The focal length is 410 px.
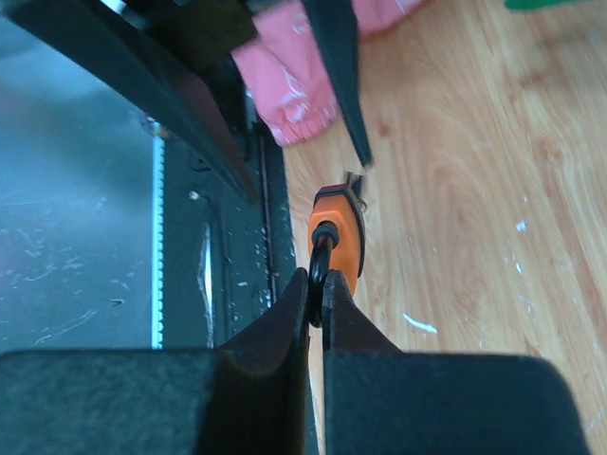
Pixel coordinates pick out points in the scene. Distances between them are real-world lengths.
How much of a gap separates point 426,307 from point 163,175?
329mm

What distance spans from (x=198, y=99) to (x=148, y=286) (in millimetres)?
316

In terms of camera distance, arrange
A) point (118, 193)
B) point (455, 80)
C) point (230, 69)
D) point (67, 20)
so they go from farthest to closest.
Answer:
point (118, 193)
point (230, 69)
point (455, 80)
point (67, 20)

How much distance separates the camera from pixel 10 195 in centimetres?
53.8

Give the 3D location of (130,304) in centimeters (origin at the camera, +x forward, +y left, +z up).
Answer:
(45.0, 18.3, -8.2)

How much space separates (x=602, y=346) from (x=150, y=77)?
394 mm

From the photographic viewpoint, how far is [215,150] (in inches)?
7.12

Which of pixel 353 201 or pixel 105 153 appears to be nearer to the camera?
pixel 353 201

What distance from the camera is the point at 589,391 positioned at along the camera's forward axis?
32.3cm

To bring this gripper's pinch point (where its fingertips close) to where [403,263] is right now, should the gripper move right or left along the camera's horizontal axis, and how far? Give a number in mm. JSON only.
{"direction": "right", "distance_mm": 91}

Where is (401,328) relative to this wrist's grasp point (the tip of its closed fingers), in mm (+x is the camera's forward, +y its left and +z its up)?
(228, -85, -76)

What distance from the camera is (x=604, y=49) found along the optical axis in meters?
0.407

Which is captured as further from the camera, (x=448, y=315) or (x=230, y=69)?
(x=230, y=69)

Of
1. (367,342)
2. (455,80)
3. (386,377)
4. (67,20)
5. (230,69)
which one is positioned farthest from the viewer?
(230,69)

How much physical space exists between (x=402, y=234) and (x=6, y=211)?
1.585 feet

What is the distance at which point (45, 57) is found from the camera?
0.603m

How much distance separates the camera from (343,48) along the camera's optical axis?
6.27 inches

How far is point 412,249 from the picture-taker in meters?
0.396

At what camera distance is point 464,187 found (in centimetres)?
40.1

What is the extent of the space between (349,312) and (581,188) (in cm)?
38.1

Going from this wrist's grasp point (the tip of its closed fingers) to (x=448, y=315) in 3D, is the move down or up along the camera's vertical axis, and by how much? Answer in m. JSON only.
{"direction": "down", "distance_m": 0.063}

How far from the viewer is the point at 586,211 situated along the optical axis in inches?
14.36

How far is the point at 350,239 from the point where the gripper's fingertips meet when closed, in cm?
2.9

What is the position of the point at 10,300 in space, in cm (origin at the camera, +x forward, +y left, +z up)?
(49.0, 33.0, -8.2)

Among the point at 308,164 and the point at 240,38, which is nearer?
the point at 240,38

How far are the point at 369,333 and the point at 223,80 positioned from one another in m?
0.436

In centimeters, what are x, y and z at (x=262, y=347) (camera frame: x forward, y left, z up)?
(8.0, 0.8, -2.3)
